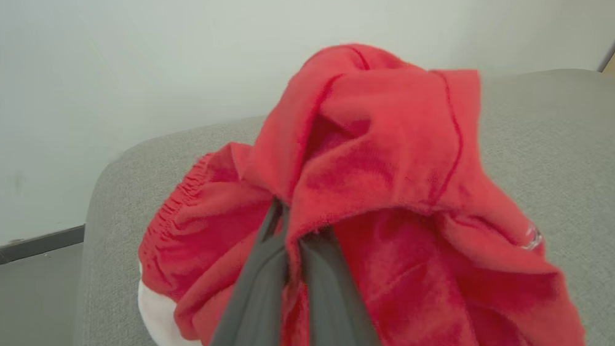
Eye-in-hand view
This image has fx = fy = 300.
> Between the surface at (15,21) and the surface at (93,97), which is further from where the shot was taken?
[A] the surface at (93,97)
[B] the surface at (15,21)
A
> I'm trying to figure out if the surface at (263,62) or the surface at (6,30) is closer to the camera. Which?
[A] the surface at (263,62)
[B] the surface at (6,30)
B
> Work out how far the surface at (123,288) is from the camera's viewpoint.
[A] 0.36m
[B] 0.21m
B
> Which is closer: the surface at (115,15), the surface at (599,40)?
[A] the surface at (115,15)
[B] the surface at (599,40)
A
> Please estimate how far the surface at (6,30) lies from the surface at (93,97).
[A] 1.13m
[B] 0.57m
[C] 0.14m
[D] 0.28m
C
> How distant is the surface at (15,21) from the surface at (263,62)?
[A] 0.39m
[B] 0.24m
A
